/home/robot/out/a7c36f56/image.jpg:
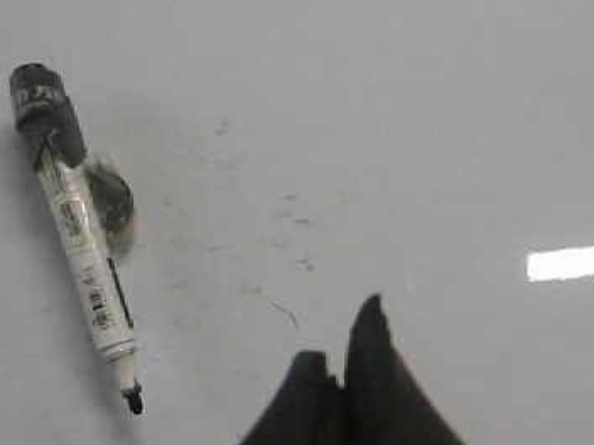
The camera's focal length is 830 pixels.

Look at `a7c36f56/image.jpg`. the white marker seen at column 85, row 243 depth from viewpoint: 12.4 inches
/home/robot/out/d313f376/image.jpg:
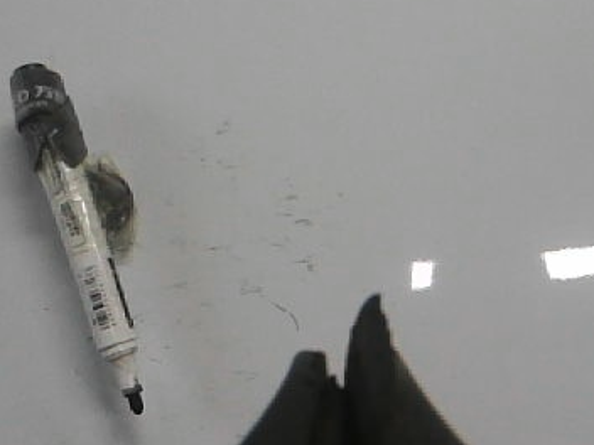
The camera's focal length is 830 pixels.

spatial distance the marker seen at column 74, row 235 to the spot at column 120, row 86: 2.7 inches
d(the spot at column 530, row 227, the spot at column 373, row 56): 3.7 inches
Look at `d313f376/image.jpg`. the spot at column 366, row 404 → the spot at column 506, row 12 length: 10.6 inches
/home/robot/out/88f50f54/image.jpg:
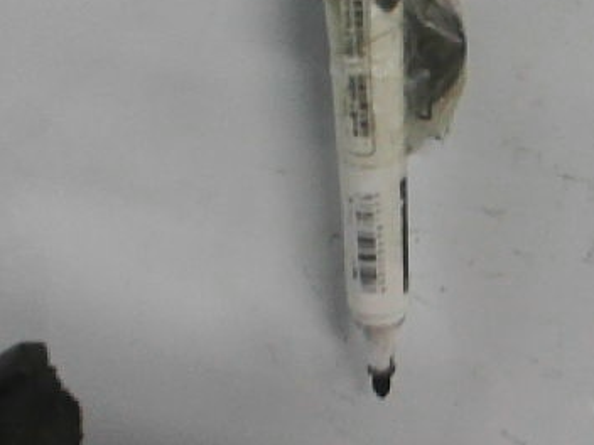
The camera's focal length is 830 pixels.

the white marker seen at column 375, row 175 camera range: 6.9 inches
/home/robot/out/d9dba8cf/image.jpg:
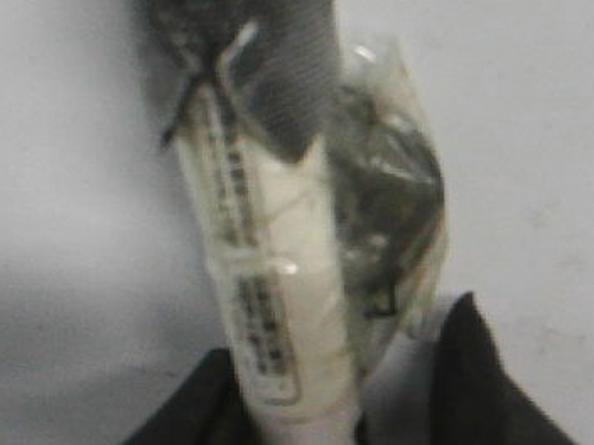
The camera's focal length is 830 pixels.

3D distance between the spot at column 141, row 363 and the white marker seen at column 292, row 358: 1.7 inches
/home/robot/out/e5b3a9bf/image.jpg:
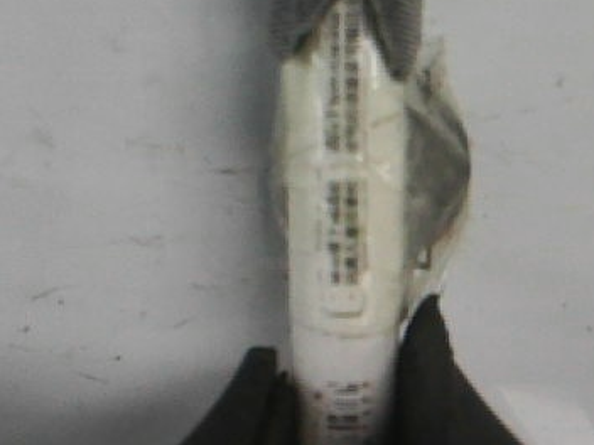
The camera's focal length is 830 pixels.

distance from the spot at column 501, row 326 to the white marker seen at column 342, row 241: 2.3 inches
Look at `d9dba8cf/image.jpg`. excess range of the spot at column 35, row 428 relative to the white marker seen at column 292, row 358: 1.8 inches
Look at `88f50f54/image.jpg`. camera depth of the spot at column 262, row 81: 7.9 inches
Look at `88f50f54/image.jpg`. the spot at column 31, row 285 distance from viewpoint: 9.6 inches
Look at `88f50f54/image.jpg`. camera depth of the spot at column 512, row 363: 8.3 inches
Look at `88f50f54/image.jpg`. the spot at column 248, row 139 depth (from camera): 8.1 inches
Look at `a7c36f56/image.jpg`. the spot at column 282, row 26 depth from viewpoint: 13.6 inches
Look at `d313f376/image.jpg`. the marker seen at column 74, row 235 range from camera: 12.4 inches
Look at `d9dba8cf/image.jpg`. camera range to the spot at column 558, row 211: 4.2 inches
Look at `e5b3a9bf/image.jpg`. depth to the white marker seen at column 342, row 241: 4.0 inches
